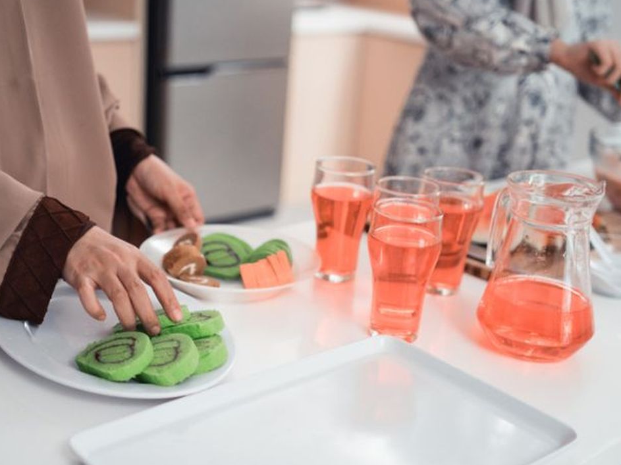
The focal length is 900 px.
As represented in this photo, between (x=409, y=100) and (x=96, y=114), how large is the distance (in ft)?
3.73

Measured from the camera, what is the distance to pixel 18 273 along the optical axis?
911 millimetres

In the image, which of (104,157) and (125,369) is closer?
(125,369)

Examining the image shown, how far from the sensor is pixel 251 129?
141 inches

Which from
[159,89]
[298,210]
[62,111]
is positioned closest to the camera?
[62,111]

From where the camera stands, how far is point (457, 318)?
110 cm

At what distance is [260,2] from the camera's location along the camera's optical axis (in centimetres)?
343

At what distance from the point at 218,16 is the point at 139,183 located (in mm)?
2124

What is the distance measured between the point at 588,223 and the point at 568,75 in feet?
4.13

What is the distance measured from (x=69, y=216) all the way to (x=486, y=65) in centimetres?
114

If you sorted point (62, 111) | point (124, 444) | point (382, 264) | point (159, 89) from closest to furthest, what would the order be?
point (124, 444) < point (382, 264) < point (62, 111) < point (159, 89)

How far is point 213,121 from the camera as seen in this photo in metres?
3.43

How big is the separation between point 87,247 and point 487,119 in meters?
1.43

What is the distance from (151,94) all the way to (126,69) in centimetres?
14

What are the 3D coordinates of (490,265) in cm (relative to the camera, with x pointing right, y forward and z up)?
(21, 104, -4)

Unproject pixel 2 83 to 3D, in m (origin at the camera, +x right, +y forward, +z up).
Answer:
(-0.36, 1.06, 0.18)

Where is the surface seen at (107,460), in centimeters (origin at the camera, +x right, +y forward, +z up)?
(-17, 73, -19)

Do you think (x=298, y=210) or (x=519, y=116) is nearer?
(x=519, y=116)

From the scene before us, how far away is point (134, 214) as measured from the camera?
1.36 meters

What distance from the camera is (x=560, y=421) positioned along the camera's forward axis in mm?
839

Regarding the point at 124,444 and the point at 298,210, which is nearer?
the point at 124,444

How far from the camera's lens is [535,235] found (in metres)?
0.98

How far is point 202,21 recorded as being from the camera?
10.8 feet
